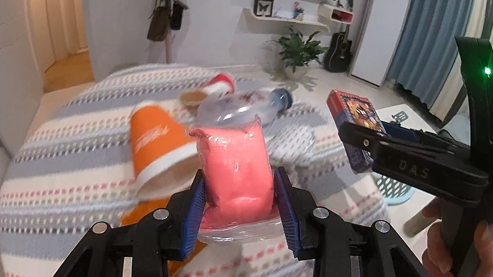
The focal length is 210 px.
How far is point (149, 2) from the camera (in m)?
1.362
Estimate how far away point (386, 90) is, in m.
2.332
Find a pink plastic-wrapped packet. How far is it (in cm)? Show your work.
Pixel: (233, 155)
Edges: (227, 127), (239, 224)
Span in pixels = sqrt((239 - 227)^2 + (224 - 127)^2) = 98 px
True span ≈ 5.2 cm
Distance = focal length * true span / span in pixels = 210 * 5.2 / 98 = 11.1 cm
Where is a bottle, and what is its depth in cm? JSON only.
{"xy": [231, 109], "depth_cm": 28.7}
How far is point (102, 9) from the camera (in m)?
1.221
